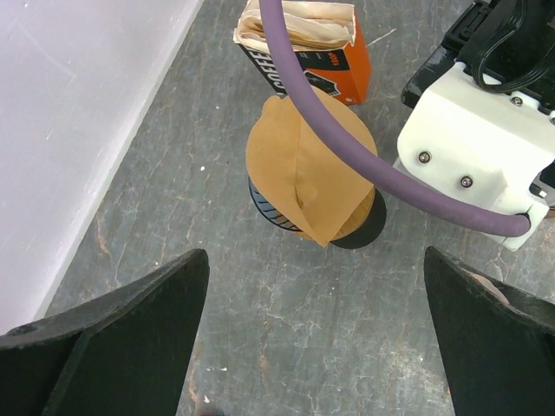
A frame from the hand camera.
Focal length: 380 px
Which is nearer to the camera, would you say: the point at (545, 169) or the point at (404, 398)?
The point at (545, 169)

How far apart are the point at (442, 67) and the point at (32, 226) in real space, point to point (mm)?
615 mm

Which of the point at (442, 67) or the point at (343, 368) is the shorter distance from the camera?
The point at (442, 67)

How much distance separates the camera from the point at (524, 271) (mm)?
393 mm

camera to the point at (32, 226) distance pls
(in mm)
600 mm

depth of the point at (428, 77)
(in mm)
201 mm

